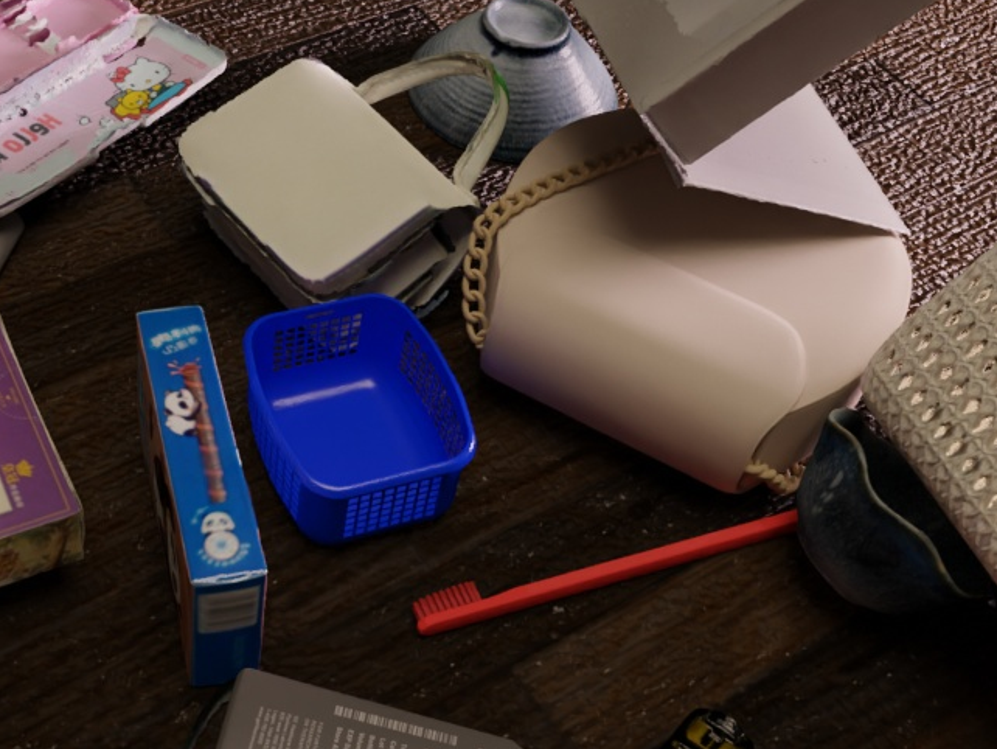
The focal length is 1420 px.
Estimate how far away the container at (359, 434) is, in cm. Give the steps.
Edge pixels: (329, 301), (390, 530)
Actual span ≈ 11.6 cm
Span in pixels = √((390 − 329)² + (530 − 301)²) = 237 px
Depth = focal length × actual span / span in pixels = 1420 × 11.6 / 237 = 69.5 cm
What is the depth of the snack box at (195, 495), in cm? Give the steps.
Edge pixels: (161, 308), (231, 682)
Actual span ≈ 17.1 cm
Span in pixels = √((231 − 161)² + (682 − 308)²) = 380 px
Depth = focal length × actual span / span in pixels = 1420 × 17.1 / 380 = 63.9 cm
